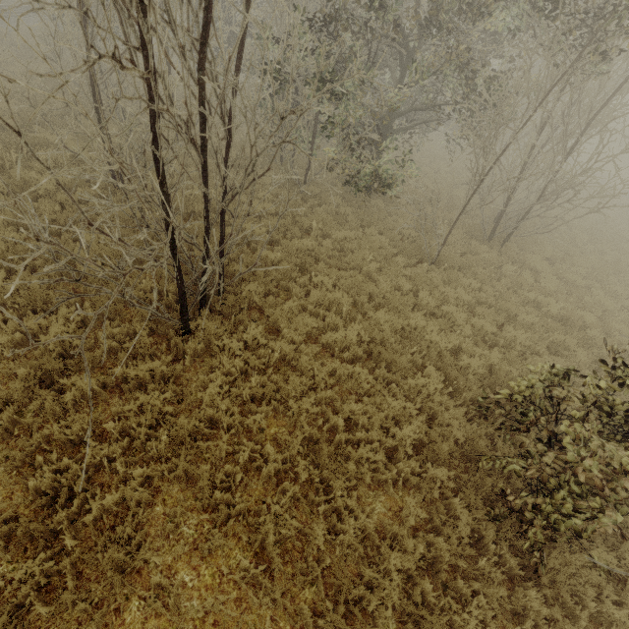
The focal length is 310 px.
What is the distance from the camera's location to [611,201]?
912 inches

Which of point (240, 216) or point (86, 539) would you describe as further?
point (240, 216)

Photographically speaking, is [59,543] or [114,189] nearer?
[59,543]

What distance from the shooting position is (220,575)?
378 centimetres

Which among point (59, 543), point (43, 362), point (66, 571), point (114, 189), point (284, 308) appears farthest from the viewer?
point (114, 189)

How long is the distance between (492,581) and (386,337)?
427cm

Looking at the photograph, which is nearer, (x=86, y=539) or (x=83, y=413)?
(x=86, y=539)

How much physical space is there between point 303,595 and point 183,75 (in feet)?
19.5

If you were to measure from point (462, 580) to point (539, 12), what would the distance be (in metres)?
10.8

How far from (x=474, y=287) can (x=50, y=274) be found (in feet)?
36.6

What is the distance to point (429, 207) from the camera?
13.6m

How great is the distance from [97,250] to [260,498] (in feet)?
20.2

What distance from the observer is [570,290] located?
37.0 feet

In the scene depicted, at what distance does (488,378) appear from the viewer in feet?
23.5

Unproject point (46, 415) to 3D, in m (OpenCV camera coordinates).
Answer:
(-3.77, 1.42, 4.42)

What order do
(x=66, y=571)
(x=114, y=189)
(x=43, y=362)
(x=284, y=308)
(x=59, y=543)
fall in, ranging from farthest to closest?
(x=114, y=189) > (x=284, y=308) > (x=43, y=362) > (x=59, y=543) > (x=66, y=571)

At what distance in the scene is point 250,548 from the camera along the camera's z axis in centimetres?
402

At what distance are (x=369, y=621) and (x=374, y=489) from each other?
1.51 metres

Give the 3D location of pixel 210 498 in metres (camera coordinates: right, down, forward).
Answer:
(-1.29, 2.29, 3.91)

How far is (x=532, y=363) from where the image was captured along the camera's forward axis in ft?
25.2

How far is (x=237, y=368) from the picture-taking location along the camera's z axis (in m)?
5.57

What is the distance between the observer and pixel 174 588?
3.36 metres

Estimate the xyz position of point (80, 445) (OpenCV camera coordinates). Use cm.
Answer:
(-330, 185, 443)
